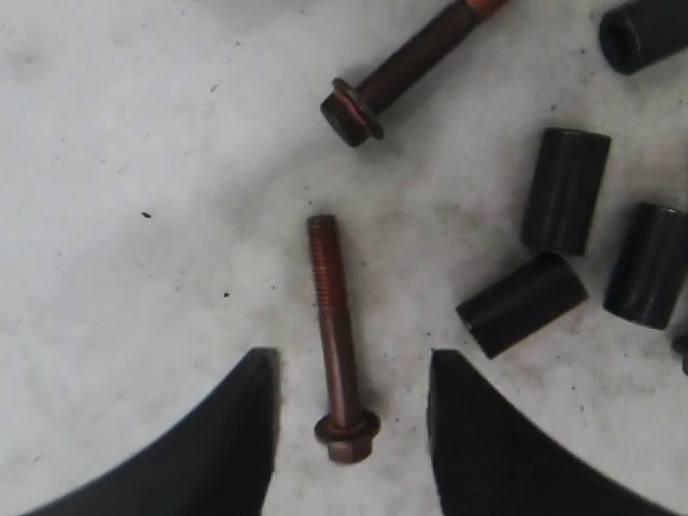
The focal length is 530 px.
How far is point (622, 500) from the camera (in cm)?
6.4
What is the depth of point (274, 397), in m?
0.108
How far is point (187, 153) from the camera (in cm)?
15.9
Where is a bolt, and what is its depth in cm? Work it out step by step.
Position in the image: (349, 429)
Edge pixels: (342, 259), (348, 464)
Apparent size = √((348 − 342)² + (464 − 259)²) = 205 px
Actual size ≈ 6.3 cm
Distance = focal length × actual size ÷ apparent size = 530 × 6.3 ÷ 205 = 16.3 cm
